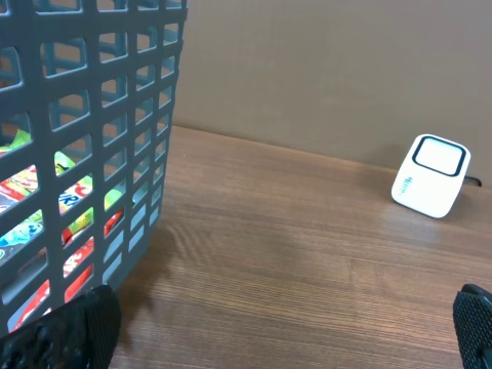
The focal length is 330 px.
From the image, the width of the scanner at pixel column 433, row 176 is estimated at 9 centimetres.
Along the camera's viewing axis, the scanner at pixel column 433, row 176 is 49 centimetres out.
